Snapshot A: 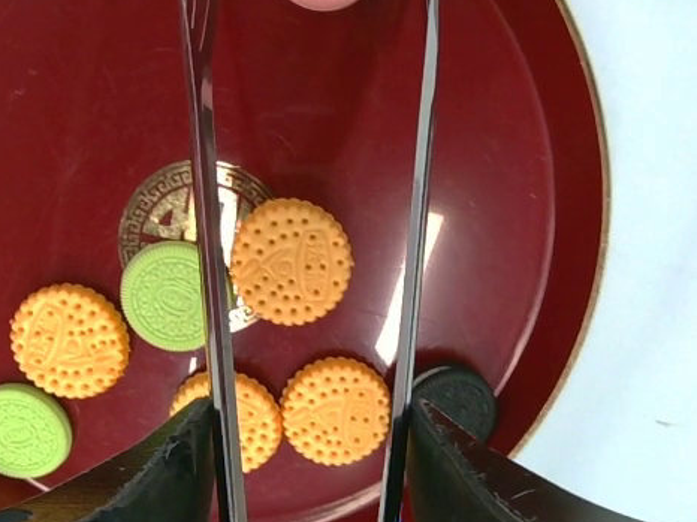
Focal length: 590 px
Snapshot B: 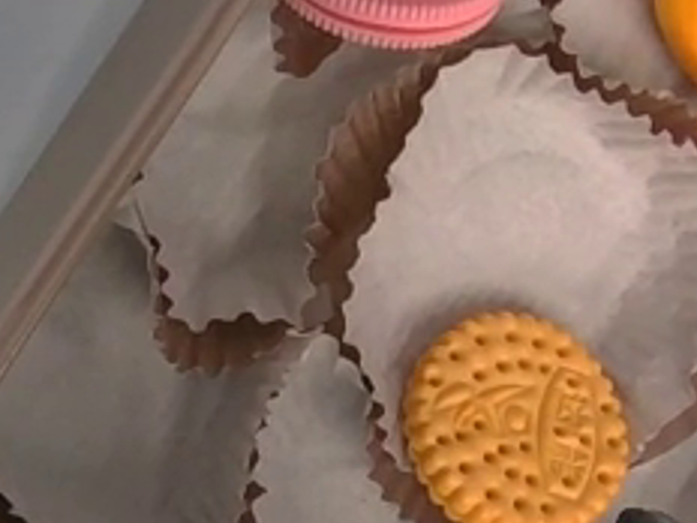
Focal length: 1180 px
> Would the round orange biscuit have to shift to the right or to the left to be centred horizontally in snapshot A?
right
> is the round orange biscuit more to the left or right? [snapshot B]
right
